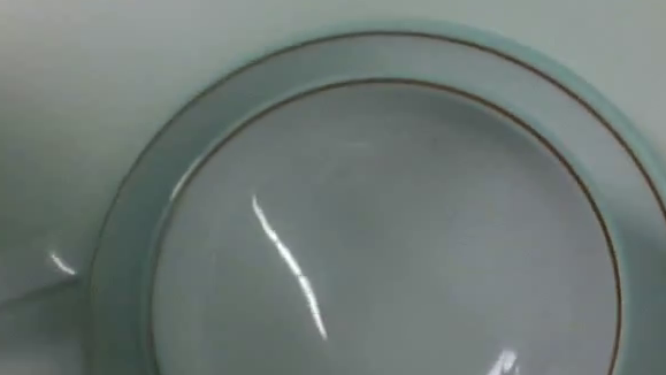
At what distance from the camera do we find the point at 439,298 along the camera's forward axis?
1.020ft

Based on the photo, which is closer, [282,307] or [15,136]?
[282,307]

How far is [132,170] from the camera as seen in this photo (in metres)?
0.33

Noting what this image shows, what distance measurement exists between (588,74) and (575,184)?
66 millimetres

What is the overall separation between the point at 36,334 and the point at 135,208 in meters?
0.05

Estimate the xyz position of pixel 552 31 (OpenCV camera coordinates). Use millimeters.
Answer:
(70, -49, 336)

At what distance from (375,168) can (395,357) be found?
57mm

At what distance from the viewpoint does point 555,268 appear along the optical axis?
11.85 inches

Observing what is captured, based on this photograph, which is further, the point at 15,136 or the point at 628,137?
the point at 15,136

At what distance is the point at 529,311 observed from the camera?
0.31 meters

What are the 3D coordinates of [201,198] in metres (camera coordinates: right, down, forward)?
(-0.038, 0.003, 0.299)

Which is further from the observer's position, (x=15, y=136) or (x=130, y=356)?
(x=15, y=136)

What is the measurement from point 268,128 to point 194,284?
0.166 feet

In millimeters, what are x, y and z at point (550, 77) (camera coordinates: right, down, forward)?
(66, -33, 318)

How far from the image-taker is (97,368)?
313mm

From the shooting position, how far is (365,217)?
0.31 m

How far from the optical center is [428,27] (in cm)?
32.6

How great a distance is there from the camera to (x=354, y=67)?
1.049 feet

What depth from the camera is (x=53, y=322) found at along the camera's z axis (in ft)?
1.09

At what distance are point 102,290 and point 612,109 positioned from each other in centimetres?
16.4

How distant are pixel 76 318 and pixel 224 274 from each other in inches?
2.22
